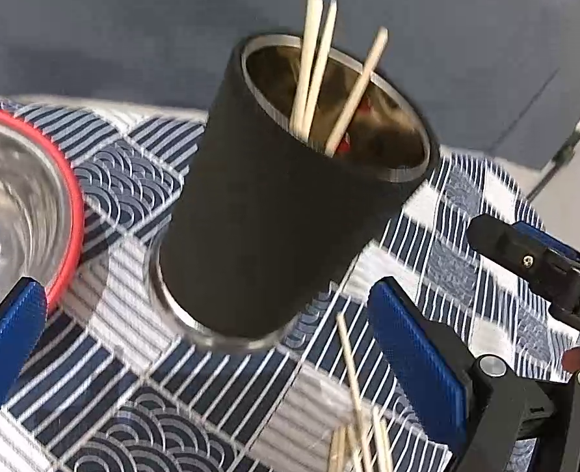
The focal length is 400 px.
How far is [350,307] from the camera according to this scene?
0.32 meters

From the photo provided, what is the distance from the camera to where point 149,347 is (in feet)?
0.75

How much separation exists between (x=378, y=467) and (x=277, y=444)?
0.08m

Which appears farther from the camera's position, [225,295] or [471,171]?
[471,171]

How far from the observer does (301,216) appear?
6.32 inches

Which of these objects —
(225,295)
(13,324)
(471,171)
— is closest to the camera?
(13,324)

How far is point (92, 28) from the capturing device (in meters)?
0.26

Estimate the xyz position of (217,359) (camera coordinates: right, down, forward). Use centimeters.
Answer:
(-4.3, 8.0, 24.6)

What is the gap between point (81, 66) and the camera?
0.917ft

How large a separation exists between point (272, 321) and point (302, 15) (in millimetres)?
250

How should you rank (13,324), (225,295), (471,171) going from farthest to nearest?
1. (471,171)
2. (225,295)
3. (13,324)

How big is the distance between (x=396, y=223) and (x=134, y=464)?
327 mm

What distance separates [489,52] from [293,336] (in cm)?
40.0

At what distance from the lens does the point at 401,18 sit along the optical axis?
34.0 cm

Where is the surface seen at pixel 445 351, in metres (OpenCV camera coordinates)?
(0.037, 0.027, 0.086)

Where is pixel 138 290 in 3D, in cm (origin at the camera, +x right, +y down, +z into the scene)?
(-9.7, 3.7, 24.7)

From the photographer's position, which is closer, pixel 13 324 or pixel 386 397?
pixel 13 324

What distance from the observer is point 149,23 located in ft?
0.89

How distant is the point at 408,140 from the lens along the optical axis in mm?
198

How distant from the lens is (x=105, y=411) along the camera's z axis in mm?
194

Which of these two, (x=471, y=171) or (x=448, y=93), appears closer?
(x=448, y=93)

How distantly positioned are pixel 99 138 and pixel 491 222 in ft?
0.97

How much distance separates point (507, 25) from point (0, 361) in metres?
0.53
